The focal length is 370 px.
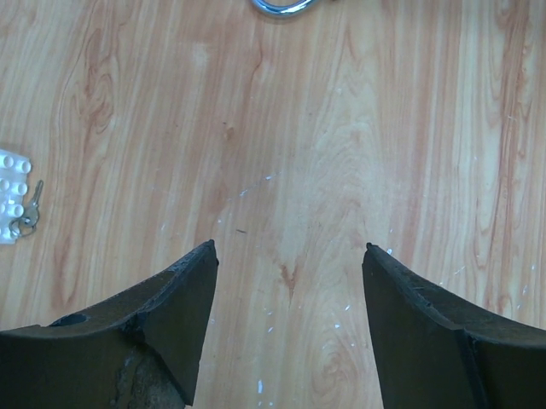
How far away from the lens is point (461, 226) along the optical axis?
247 mm

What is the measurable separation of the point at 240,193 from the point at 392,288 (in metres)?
0.174

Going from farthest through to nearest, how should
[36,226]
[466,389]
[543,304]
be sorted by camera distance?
1. [36,226]
2. [543,304]
3. [466,389]

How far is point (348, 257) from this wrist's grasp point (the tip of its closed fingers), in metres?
0.113

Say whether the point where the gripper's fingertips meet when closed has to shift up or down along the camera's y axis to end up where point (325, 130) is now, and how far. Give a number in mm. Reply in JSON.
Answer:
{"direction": "up", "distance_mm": 72}

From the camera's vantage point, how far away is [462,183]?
0.820 ft

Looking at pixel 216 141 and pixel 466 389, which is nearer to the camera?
pixel 466 389

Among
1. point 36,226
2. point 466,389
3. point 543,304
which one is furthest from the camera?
point 36,226

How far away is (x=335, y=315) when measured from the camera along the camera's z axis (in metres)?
0.248

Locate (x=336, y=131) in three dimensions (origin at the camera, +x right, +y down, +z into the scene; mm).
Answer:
(46, -52, 263)

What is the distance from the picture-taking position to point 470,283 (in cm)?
24.2

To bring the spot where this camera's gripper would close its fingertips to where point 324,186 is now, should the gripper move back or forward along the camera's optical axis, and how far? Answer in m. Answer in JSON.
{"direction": "forward", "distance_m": 0.110}

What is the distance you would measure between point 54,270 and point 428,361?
271 mm

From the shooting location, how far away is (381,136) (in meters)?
0.259

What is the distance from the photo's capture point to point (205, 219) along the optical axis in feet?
0.867

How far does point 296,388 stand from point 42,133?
0.261 meters

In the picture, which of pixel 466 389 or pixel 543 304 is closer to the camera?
pixel 466 389

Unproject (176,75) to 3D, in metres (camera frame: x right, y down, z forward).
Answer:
(-0.072, -0.096, 0.280)

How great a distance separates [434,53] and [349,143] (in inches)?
3.66

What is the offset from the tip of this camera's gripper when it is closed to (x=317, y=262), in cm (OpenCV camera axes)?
(2.4, 2.1, 10.4)

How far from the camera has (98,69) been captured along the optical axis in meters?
0.286

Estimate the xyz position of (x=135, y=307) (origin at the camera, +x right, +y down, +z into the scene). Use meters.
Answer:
(-0.031, 0.023, 0.083)

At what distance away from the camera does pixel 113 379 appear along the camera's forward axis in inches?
2.47

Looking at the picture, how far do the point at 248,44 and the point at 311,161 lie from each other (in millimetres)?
101

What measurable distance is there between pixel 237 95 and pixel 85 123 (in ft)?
0.379

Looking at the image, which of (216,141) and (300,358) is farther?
(216,141)

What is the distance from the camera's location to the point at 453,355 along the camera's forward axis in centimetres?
6.5
